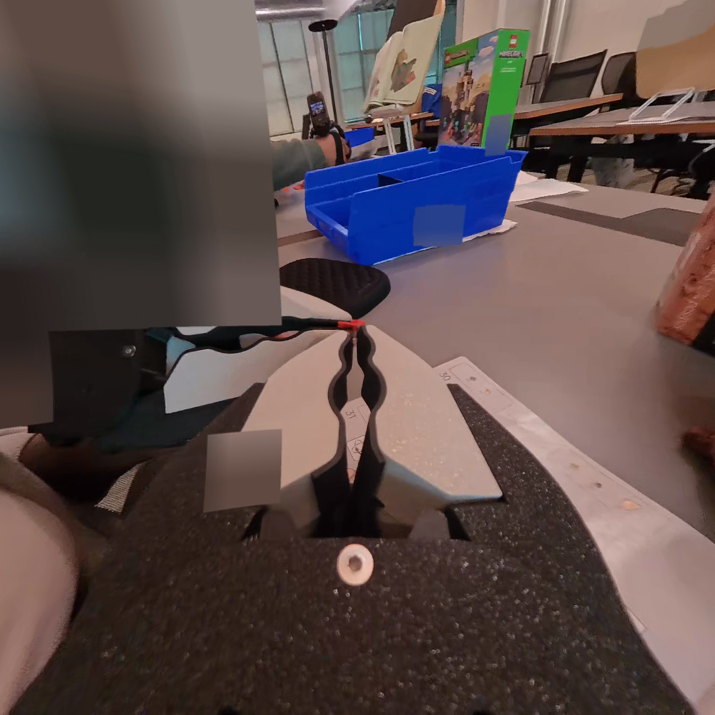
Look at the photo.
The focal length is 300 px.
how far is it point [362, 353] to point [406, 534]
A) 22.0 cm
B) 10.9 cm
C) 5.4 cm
B

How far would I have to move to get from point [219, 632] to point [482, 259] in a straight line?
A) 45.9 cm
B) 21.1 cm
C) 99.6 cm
A

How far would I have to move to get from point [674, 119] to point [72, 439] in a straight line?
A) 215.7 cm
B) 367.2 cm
A

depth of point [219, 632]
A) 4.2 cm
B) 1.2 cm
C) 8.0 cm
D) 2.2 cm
A

